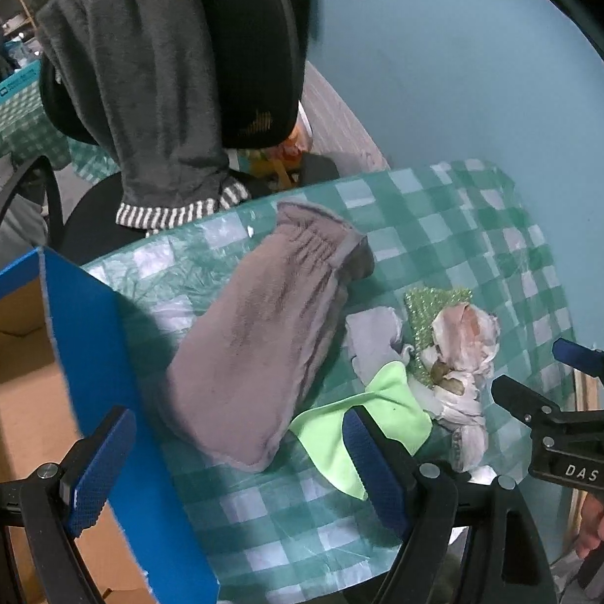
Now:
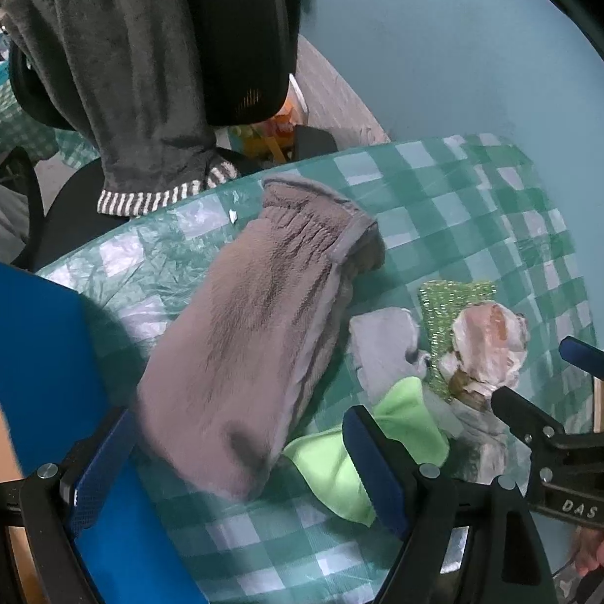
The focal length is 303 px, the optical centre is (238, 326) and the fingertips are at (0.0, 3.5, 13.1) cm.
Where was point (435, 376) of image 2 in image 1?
[419, 367]
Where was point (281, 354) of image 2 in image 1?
[290, 342]
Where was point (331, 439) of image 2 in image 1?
[331, 417]
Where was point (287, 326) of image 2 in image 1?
[296, 318]
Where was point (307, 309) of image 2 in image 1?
[311, 306]
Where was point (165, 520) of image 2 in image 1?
[182, 494]
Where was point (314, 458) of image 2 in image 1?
[316, 434]
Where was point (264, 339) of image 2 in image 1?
[277, 330]
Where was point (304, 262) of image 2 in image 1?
[310, 268]
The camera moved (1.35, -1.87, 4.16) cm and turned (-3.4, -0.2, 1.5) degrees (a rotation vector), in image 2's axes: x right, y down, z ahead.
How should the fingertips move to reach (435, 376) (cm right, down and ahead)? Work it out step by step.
Same point in image 1: (419, 367)
Lens distortion: too large to triangulate
Depth by eye: about 18.5 cm
Right of the camera: about 14.5 cm
Down from the camera: about 3.7 cm
From the fingertips = (right, down, depth) - fingertips = (14.5, 3.7, 18.5) - (0.0, 3.5, 13.1) = (14.5, 0.2, 5.4) cm
Between the fingers? no
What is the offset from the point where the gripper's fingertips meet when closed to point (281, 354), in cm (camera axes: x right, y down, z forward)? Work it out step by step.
Same point in image 1: (290, 342)
Lens distortion: small
With the camera's turn undone = (290, 342) rotated by (3.4, 0.2, -1.5) degrees = (291, 323)
Parallax in y = 323 - 354 = -31 px
Pixels from centre = 323 - 326 = -3 px
Depth = (focal length * move down - pixels from centre * move ahead) / parallax = (303 * (-1.87) - (-3) * 4.16) / (-31) = (-566.61 - (-12.48)) / (-31) = -554.13 / (-31) = 17.9 cm
Right of the camera = (x - centre x) * depth / focal length = (281 - 238) * 17.9 / 303 = 2.5 cm
Down from the camera = (y - centre y) * depth / focal length = (354 - 326) * 17.9 / 303 = 1.7 cm
From the fingertips = (right, down, depth) - fingertips = (2.5, 1.7, 17.9) - (0.0, 3.5, 13.1) = (2.5, -1.8, 4.8) cm
Between the fingers? no
